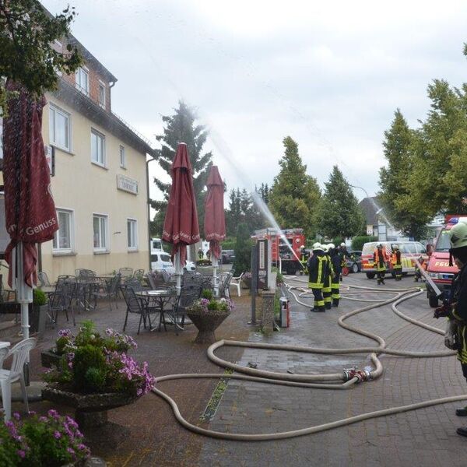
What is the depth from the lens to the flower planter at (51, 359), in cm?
566.4
